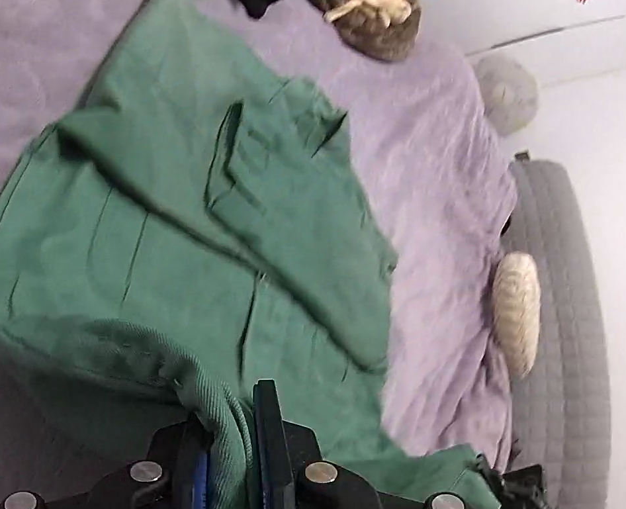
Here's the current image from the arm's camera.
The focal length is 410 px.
1. The spot at (335, 91) and the spot at (469, 335): which of them is farther from the lens?
spot at (469, 335)
2. Which is further off, the spot at (238, 136) or the spot at (32, 501)?
spot at (238, 136)
3. Please give distance of the spot at (508, 283) from the spot at (238, 136). I need it in inches. Just the number.
36.0
4. Who's farther from the camera here, the spot at (275, 220) or the spot at (282, 20)?
spot at (282, 20)
5. Report the depth value at the spot at (508, 283). I need it in inches. Just the number.
40.5
